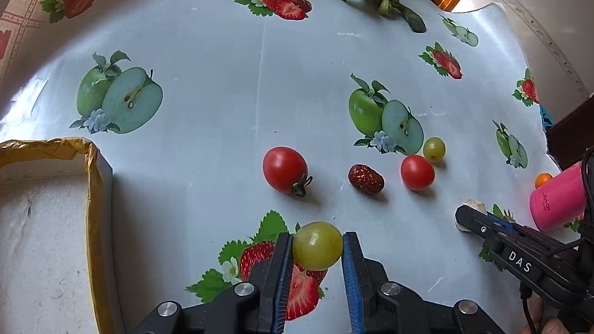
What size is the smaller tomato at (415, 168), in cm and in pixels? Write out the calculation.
True size: about 3.1 cm
Endpoints: (409, 155), (425, 188)
Size in pixels = sqrt((425 - 409)^2 + (188 - 155)^2) = 37 px
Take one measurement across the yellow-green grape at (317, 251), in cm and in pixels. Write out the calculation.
True size: about 2.3 cm
Endpoints: (317, 221), (317, 270)
Size in pixels = 270 - 221 = 49 px
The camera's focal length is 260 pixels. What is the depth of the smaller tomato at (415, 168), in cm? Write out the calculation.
Distance = focal length * true size / size in pixels = 260 * 3.1 / 37 = 21.8 cm
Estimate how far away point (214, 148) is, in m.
0.176
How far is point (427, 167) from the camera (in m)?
0.209
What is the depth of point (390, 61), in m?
0.275
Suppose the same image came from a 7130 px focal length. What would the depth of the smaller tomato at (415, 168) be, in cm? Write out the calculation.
Distance = focal length * true size / size in pixels = 7130 * 3.1 / 37 = 597.4 cm
